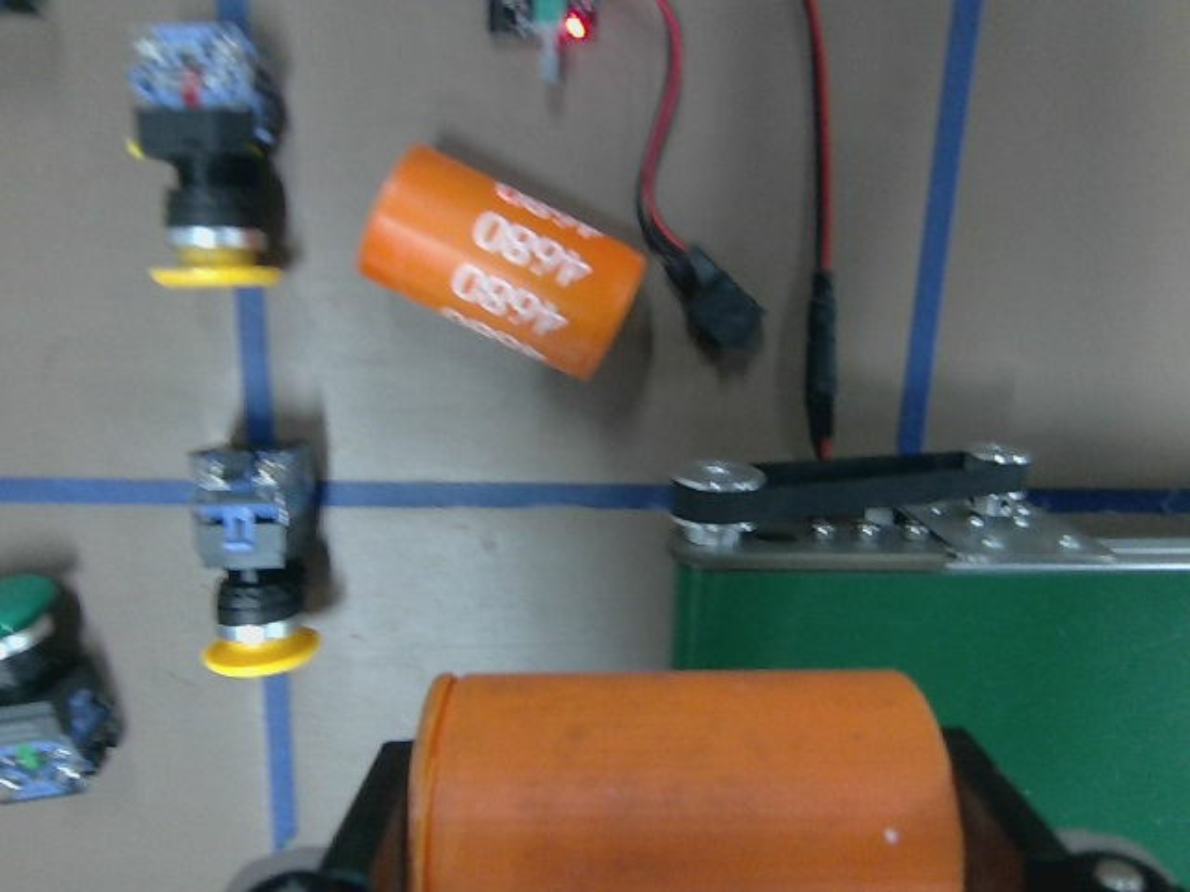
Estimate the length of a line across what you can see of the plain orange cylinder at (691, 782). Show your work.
Actual span ≈ 8.0 cm
Edges: (411, 782), (951, 782)
Apparent span = 951 − 411 = 540 px
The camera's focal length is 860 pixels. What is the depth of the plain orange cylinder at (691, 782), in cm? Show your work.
Distance from the camera = focal length × actual span ÷ apparent span = 860 × 8.0 ÷ 540 = 12.7 cm
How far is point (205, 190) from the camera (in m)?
0.263
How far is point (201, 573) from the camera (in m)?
0.308
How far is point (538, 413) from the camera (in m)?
0.299
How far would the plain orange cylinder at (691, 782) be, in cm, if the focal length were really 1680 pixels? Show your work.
Distance from the camera = focal length × actual span ÷ apparent span = 1680 × 8.0 ÷ 540 = 24.9 cm
